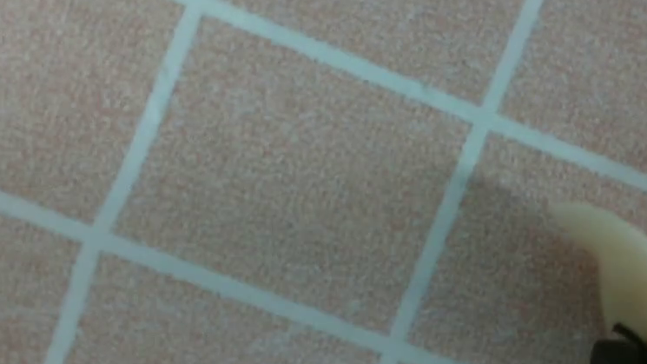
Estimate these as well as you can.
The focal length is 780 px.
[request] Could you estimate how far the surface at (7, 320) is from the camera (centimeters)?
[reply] 13.4
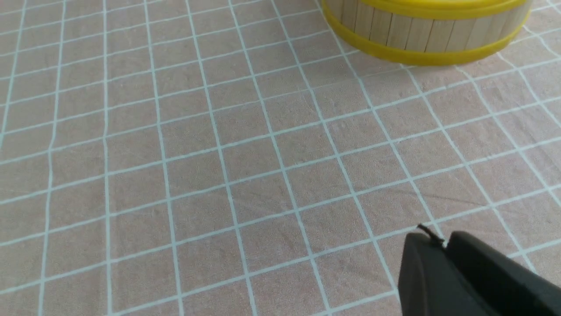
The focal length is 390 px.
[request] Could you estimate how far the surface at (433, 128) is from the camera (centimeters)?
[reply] 35.6
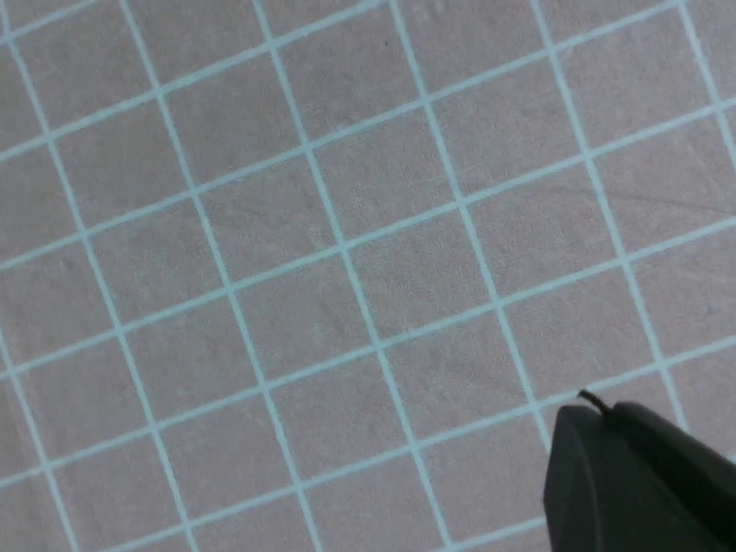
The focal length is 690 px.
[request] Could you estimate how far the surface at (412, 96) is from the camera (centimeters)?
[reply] 26.9
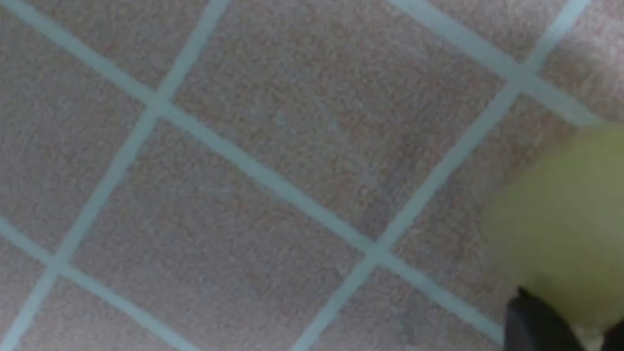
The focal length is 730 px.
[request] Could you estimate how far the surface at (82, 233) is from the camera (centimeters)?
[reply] 14.4
